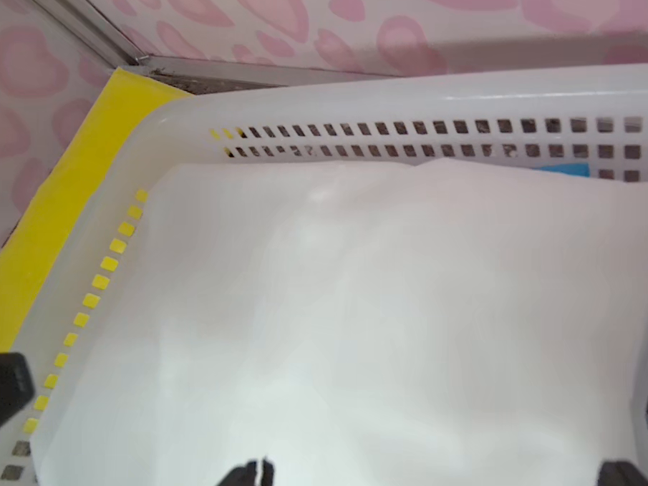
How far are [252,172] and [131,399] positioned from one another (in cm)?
11.9

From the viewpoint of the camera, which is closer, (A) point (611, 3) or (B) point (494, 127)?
(B) point (494, 127)

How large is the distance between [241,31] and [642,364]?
0.43 m

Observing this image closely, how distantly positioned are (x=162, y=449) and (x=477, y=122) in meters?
0.20

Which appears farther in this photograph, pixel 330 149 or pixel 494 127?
pixel 330 149

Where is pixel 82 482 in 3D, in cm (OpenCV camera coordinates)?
(-10.8, 10.4, 25.8)

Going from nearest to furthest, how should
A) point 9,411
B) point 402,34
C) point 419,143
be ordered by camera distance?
point 9,411 < point 419,143 < point 402,34

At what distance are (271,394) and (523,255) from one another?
11.6cm

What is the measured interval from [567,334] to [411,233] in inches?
2.84

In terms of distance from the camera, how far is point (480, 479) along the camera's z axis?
0.518 feet

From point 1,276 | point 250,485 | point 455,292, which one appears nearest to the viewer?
point 250,485

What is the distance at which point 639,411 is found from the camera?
14.2 centimetres

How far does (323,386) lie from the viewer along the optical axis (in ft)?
0.65

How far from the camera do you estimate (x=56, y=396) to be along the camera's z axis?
274 mm

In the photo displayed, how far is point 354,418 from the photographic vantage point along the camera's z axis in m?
0.19

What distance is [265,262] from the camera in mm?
240

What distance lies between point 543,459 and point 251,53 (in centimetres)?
44.1

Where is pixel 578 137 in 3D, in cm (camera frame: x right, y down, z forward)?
(11.0, -4.2, 18.9)

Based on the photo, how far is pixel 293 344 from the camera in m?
0.21

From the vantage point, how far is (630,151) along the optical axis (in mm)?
184

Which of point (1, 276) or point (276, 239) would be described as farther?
point (1, 276)

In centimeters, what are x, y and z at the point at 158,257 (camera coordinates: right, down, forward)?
(-8.6, 0.6, 28.8)

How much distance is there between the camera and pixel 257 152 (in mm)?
305
